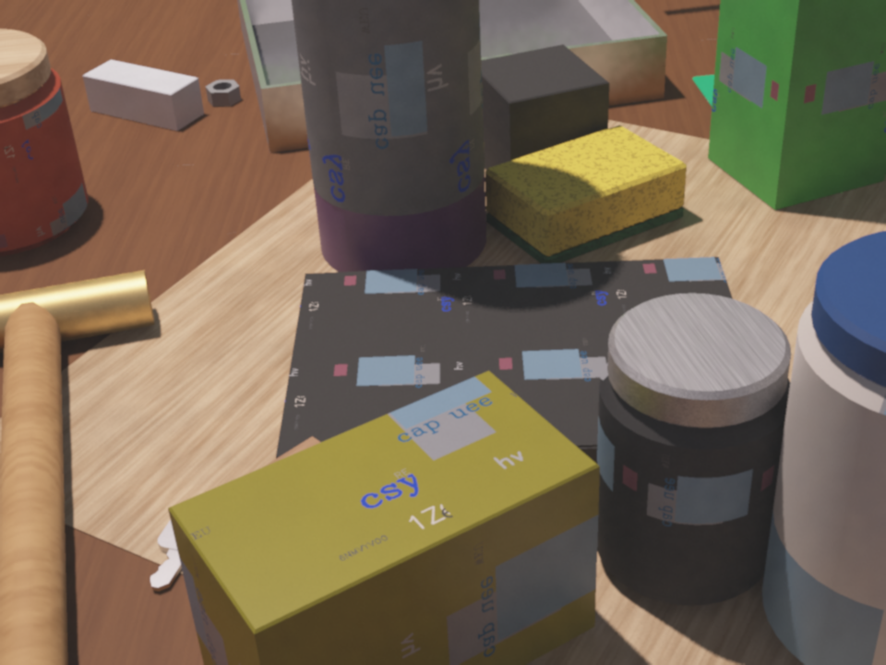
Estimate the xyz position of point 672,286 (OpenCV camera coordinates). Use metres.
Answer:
(0.109, -0.022, 0.612)

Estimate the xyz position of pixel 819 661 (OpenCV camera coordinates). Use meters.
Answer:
(0.124, 0.108, 0.423)

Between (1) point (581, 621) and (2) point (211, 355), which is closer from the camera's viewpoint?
(1) point (581, 621)

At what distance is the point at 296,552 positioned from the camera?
0.384m

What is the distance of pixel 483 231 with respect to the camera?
0.661 meters

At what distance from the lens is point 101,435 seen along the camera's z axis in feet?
1.824

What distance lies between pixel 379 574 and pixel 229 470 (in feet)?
0.564

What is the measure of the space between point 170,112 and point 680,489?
0.484 m

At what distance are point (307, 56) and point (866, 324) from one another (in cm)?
32.1

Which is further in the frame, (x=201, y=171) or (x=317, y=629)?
(x=201, y=171)

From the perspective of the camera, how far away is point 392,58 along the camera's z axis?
574 mm

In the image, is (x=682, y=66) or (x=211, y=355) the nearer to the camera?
(x=211, y=355)

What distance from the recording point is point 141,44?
92.0 cm

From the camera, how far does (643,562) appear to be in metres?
0.448

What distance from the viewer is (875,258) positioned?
38.7 cm

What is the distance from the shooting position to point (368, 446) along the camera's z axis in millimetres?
423

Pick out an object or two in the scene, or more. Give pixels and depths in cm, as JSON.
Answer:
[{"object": "box", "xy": [401, 542], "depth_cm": 38.6}, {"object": "jar", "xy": [690, 446], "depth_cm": 41.2}]

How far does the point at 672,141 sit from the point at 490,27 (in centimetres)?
21.0
